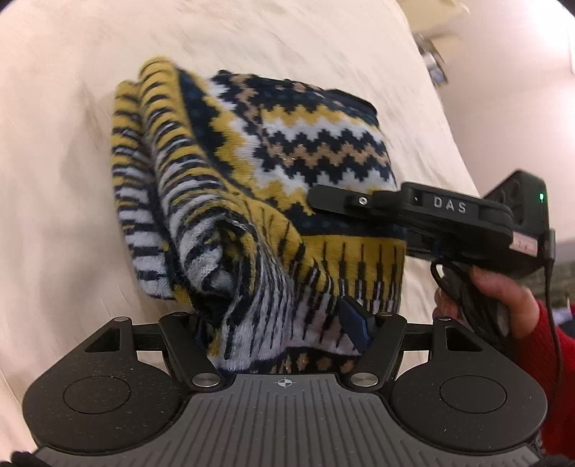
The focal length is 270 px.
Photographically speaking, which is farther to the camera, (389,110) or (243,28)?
(389,110)

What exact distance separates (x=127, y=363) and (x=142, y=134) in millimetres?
125

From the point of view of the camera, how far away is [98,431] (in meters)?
0.035

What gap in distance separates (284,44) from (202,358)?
1.077 feet

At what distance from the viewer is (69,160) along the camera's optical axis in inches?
4.24

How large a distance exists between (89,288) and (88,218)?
38mm

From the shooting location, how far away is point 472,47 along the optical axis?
1.166m

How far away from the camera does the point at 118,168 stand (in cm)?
12.1

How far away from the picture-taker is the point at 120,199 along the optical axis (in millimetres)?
122

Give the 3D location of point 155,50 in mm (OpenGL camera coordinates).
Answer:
(-96, 139, -143)

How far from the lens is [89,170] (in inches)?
4.61

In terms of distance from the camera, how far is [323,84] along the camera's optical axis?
12.15 inches

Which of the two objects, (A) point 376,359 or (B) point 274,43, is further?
(B) point 274,43

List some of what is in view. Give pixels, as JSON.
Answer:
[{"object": "folded knit sweater", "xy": [272, 154]}, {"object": "cream bedspread", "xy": [54, 179]}, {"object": "red sleeve", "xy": [550, 341]}]

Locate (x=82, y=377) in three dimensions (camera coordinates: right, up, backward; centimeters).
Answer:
(-5.5, -3.7, -5.0)

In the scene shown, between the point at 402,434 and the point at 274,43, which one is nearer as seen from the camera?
the point at 402,434

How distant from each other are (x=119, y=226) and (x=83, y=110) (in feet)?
0.249

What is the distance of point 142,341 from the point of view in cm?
8.4
